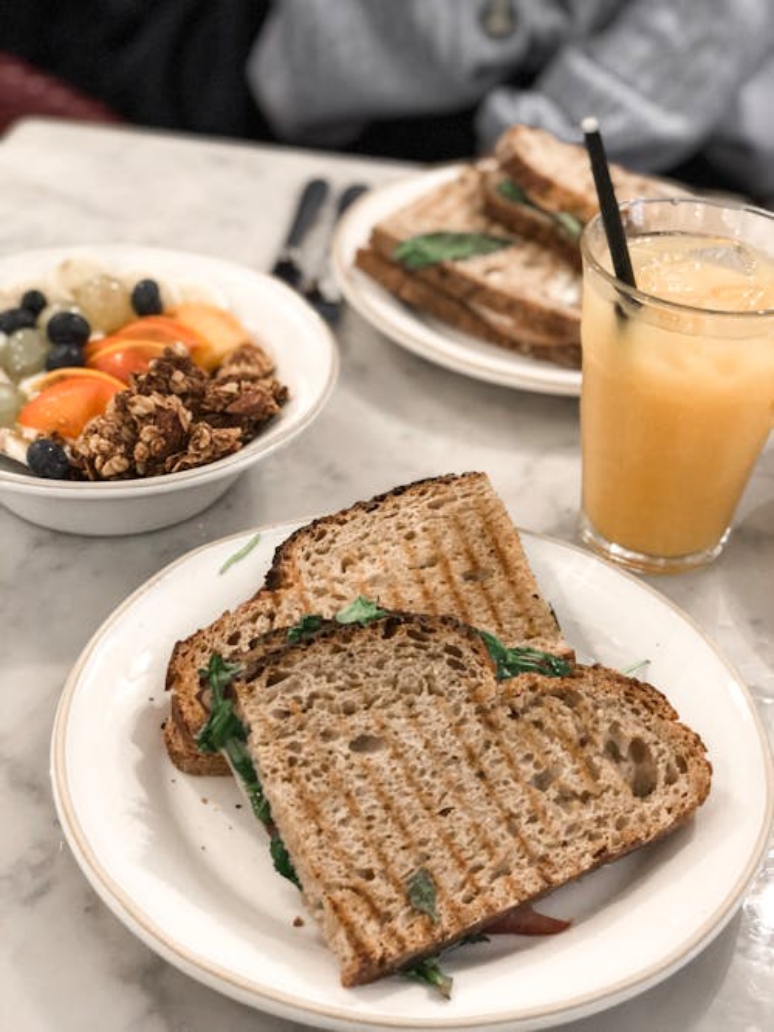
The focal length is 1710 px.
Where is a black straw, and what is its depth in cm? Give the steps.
Position in the image: (607, 201)
Opposite edges: (587, 118), (629, 285)
Size in the image = sqrt((629 - 587)**2 + (285 - 118)**2) = 172 px
True size ~ 8.1 cm
Distance from the camera = focal length * true size / size in the image = 1710 * 8.1 / 172 = 80.5 cm
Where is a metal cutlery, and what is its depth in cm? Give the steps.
Position in the image: (299, 232)
Opposite edges: (284, 280), (318, 180)
Size in the image = sqrt((318 - 284)**2 + (280 - 180)**2) = 106 px
True size ~ 7.0 cm
Distance from the camera = focal length * true size / size in the image = 1710 * 7.0 / 106 = 112.9 cm
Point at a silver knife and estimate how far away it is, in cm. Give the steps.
Position in the image: (325, 277)
Opposite edges: (319, 313), (353, 183)
Size in the image = sqrt((353 - 319)**2 + (313 - 183)**2) = 134 px
True size ~ 8.4 cm
Distance from the camera = focal length * true size / size in the image = 1710 * 8.4 / 134 = 107.2 cm
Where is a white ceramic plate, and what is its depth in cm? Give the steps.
Position in the image: (420, 324)
Opposite edges: (345, 215), (537, 392)
Size in the image = sqrt((537 - 345)**2 + (392 - 215)**2) = 261 px
True size ~ 15.5 cm
Distance from the camera = focal length * true size / size in the image = 1710 * 15.5 / 261 = 101.6 cm
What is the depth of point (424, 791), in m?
0.71
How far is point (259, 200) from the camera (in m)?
1.19
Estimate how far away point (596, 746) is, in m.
0.73
